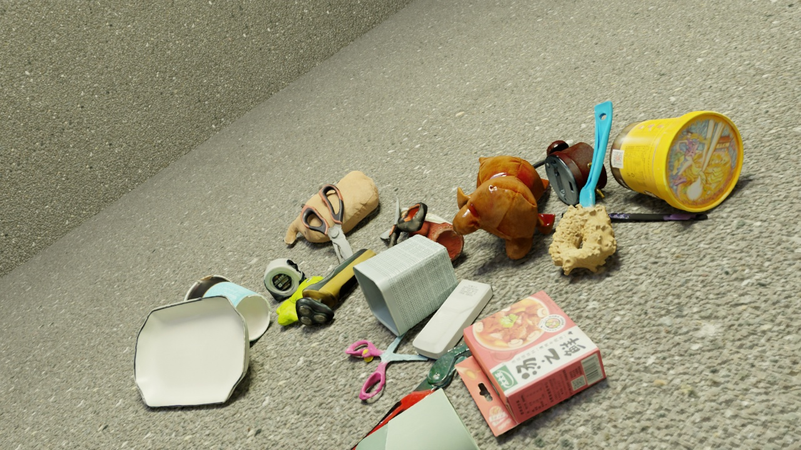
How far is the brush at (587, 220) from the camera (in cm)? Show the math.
Opposite edges: (611, 102), (558, 266)
Actual size across the view ≈ 22.0 cm
Size in pixels = sqrt((611 - 558)^2 + (266 - 102)^2) = 172 px
Focal length ≈ 570 px
Depth = focal length * actual size / size in pixels = 570 * 22.0 / 172 = 72.9 cm
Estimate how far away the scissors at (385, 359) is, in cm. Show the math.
Opposite edges: (360, 399), (424, 356)
Actual size across the view ≈ 10.0 cm
Size in pixels = sqrt((424 - 360)^2 + (399 - 356)^2) = 77 px
Depth = focal length * actual size / size in pixels = 570 * 10.0 / 77 = 74.0 cm
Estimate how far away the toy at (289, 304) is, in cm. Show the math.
Opposite edges: (313, 276), (283, 326)
Actual size across the view ≈ 9.6 cm
Size in pixels = sqrt((313 - 283)^2 + (326 - 276)^2) = 58 px
Depth = focal length * actual size / size in pixels = 570 * 9.6 / 58 = 94.3 cm
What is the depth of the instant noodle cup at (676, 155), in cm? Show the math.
Opposite edges: (609, 161), (743, 161)
Actual size across the view ≈ 16.8 cm
Size in pixels = 743 - 609 = 134 px
Depth = focal length * actual size / size in pixels = 570 * 16.8 / 134 = 71.5 cm
